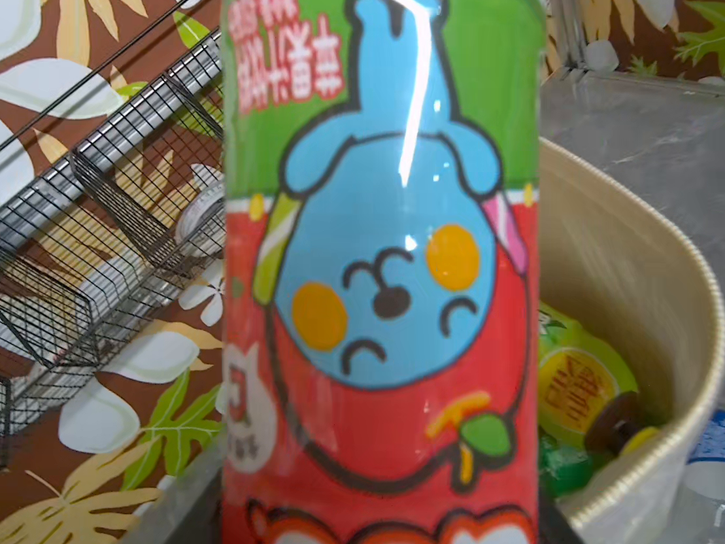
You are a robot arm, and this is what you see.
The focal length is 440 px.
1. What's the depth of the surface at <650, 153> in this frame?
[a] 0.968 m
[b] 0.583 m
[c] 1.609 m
[b]
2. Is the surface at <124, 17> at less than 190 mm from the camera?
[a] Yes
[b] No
[b]
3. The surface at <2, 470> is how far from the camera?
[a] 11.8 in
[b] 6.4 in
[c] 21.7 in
[c]
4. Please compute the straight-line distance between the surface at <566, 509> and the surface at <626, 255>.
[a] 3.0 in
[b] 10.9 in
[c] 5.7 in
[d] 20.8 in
[c]
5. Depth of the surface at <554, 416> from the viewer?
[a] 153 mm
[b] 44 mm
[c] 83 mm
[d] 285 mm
[d]
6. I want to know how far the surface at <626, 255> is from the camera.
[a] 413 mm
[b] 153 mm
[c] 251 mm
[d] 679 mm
[c]
